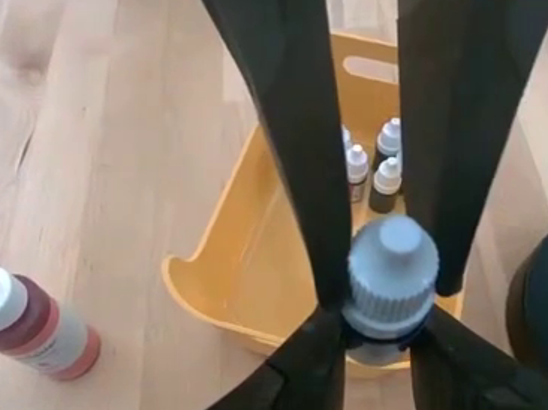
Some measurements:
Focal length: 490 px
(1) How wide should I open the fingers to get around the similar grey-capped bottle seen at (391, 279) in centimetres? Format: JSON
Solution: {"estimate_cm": 1.4}
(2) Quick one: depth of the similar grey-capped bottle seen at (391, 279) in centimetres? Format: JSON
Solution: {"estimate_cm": 8.2}
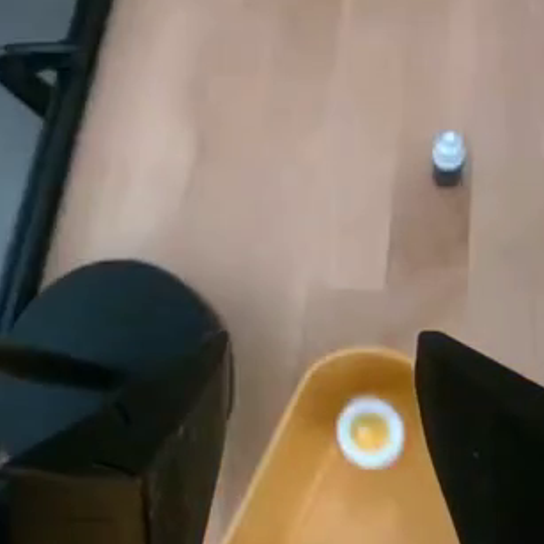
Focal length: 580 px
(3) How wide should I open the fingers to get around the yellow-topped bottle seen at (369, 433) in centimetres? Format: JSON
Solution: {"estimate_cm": 2.7}
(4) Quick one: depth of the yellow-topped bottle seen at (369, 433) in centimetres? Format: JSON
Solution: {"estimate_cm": 22.9}
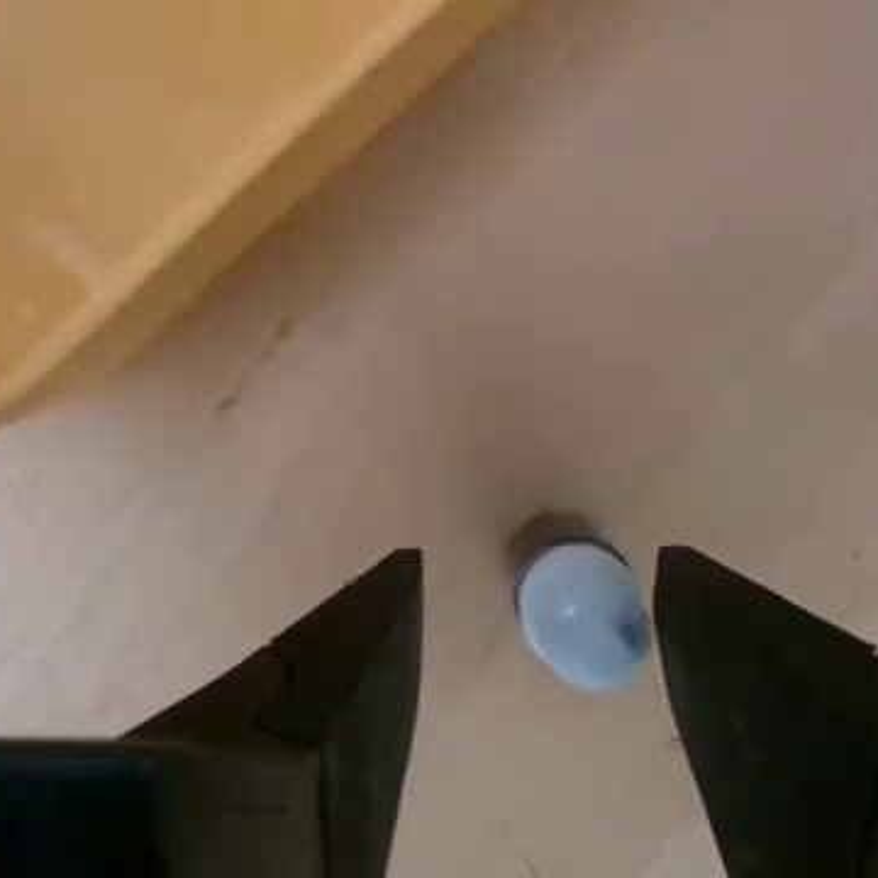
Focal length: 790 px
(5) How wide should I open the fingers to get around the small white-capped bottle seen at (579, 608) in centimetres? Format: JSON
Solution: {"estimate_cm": 1.7}
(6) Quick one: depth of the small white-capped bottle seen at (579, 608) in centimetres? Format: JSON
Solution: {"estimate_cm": 10.8}
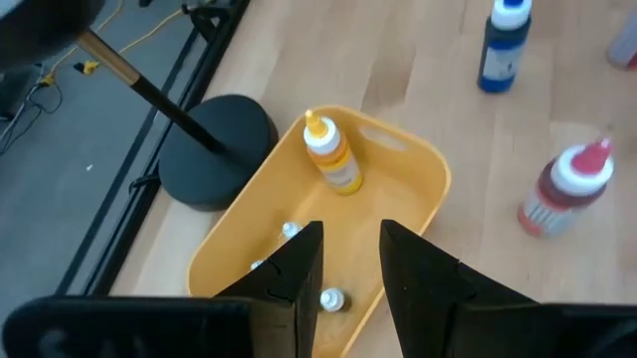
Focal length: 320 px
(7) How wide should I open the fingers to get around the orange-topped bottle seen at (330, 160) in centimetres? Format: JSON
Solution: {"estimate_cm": 3.3}
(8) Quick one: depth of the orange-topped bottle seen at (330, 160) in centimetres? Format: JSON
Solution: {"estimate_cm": 26.8}
